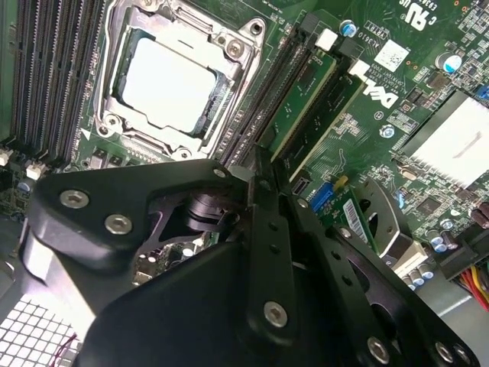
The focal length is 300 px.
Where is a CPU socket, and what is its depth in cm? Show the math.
Position in the image: (179, 70)
Endpoints: (102, 63), (245, 95)
Size in the image = √((245 - 102)² + (95 - 63)²) = 147 px
Physical size ≈ 7.8 cm
Depth = focal length × physical size / size in the image = 300 × 7.8 / 147 = 15.9 cm
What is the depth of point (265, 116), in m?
0.174
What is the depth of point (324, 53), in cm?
14.4
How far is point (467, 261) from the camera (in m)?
0.199
